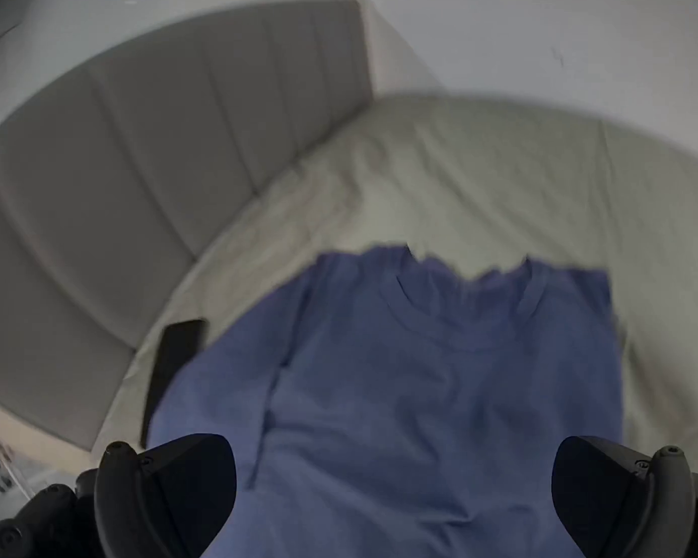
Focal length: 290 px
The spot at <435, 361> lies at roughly 21 centimetres from the camera.
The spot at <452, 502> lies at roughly 14 centimetres from the camera.
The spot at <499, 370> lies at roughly 19 centimetres from the camera.
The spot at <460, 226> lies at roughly 30 centimetres from the camera.
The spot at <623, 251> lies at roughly 22 centimetres from the camera.
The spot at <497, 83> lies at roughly 67 centimetres from the camera.
